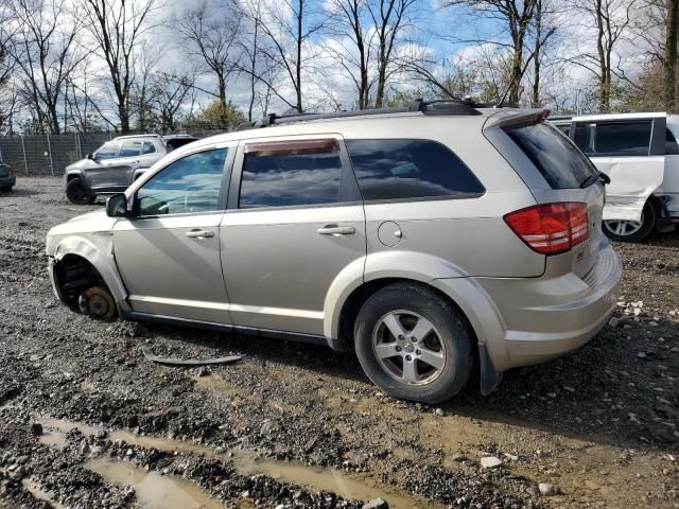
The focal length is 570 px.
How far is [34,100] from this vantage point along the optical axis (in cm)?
4059

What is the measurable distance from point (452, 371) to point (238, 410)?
137 centimetres

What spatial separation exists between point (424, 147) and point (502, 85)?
710 inches

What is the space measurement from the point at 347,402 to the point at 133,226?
7.49ft

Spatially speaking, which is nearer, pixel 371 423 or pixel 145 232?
pixel 371 423

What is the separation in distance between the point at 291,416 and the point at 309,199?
139 cm

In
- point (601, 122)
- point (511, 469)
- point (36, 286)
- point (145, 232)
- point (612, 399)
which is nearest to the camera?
point (511, 469)

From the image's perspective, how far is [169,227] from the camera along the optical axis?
171 inches

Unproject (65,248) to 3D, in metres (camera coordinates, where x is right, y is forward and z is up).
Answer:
(-2.45, 5.07, 0.05)

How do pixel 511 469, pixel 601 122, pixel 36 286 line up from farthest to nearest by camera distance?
pixel 601 122 → pixel 36 286 → pixel 511 469

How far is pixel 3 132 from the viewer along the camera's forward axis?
135 ft

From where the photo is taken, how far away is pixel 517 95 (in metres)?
19.0

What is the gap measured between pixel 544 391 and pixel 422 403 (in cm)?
82

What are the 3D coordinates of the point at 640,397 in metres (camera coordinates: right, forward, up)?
(1.88, 3.55, -0.89)

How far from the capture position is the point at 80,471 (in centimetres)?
305

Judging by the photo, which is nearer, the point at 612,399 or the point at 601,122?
the point at 612,399

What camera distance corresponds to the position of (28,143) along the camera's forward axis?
100 ft

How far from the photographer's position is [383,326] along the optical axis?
11.6ft

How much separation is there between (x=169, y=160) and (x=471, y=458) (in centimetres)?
312

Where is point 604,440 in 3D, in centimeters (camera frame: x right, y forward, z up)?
(145, 311, -102)

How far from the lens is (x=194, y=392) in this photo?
3.88 meters

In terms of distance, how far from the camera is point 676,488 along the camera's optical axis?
2670mm
